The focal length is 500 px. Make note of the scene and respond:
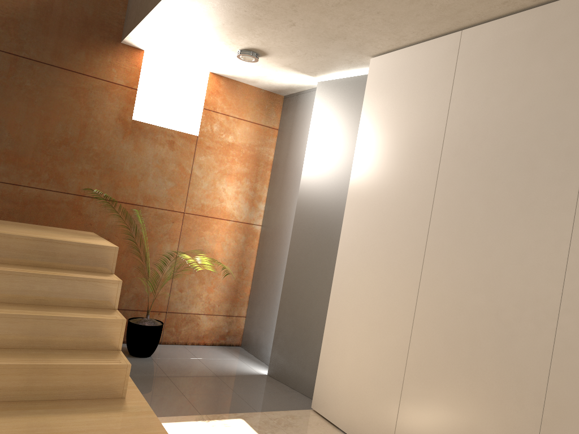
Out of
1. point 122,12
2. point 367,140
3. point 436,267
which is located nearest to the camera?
point 436,267

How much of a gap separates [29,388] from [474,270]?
2.26 m

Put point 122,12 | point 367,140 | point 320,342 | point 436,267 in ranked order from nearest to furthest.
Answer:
1. point 436,267
2. point 367,140
3. point 320,342
4. point 122,12

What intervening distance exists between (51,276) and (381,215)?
6.59 feet

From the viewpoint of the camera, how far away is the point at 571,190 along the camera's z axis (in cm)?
216

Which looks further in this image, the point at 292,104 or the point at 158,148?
the point at 292,104

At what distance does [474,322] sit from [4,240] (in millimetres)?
2684

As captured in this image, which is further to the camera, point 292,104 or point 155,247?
point 292,104

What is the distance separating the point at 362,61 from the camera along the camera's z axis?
12.0 feet

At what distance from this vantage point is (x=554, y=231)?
219 cm

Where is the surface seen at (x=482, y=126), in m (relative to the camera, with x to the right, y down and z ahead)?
(1.00, -0.47, 2.61)

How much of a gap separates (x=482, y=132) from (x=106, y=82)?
9.95 ft

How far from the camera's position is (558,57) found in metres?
2.30

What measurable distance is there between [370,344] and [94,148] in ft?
8.92

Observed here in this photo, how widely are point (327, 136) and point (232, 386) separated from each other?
208 centimetres

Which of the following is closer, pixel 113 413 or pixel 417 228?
pixel 113 413

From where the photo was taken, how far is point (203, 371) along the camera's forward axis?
3989 millimetres

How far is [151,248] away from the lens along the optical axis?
4.44 meters

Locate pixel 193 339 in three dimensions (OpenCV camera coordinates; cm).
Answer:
(-90, 115, 470)

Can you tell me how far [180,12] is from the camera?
10.9 ft

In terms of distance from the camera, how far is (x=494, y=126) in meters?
2.54

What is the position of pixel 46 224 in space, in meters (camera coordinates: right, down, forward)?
(-1.94, 0.06, 4.00)

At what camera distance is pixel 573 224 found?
6.97 ft
